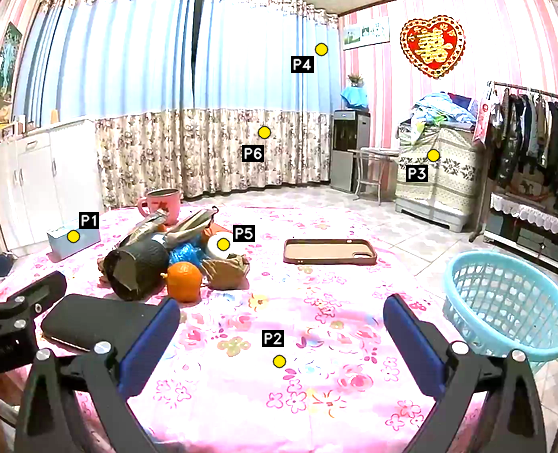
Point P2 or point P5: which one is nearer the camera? Point P2 sits closer.
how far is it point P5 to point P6 I get 254.1 centimeters.
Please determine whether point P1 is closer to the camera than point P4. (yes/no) yes
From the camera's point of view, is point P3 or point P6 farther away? It would be point P6.
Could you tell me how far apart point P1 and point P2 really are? About 43.2 centimeters apart.
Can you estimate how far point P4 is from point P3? My estimate is 207.3 centimeters.
